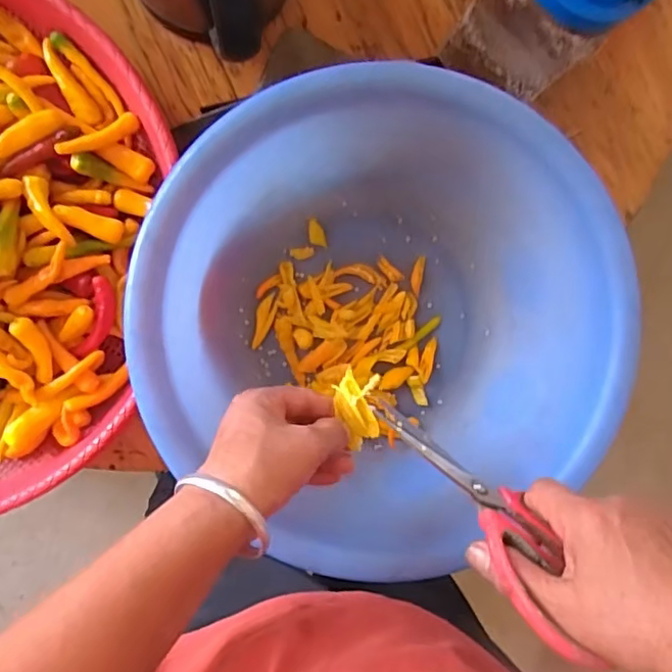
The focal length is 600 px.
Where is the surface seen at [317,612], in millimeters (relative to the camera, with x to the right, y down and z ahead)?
(-12, 173, 378)

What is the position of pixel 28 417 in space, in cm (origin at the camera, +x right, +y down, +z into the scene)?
(-26.6, 7.0, 51.9)

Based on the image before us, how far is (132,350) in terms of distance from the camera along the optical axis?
1.390 feet

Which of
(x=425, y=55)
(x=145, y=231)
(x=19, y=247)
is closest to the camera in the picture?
(x=145, y=231)

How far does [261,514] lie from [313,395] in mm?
102

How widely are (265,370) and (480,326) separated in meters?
0.208

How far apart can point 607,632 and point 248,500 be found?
0.191 meters

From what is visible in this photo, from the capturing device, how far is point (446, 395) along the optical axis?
22.32 inches

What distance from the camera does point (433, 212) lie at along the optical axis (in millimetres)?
552

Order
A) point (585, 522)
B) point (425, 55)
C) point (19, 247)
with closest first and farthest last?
1. point (585, 522)
2. point (19, 247)
3. point (425, 55)

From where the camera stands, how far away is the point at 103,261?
1.721ft

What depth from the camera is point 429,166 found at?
20.28 inches

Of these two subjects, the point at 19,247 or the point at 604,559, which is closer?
the point at 604,559

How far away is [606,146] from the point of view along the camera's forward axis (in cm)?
60.5

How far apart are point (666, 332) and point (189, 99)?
1.307m

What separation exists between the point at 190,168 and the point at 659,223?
4.474 ft

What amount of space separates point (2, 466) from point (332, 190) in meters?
0.392

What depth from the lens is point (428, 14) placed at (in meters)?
0.585

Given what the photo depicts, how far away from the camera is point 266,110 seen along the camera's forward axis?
431 mm

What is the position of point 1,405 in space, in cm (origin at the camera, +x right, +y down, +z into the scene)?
(-29.7, 6.2, 53.5)

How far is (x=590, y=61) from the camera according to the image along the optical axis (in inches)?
23.56

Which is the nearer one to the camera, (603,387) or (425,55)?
(603,387)

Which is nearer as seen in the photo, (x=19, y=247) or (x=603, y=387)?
(x=603, y=387)
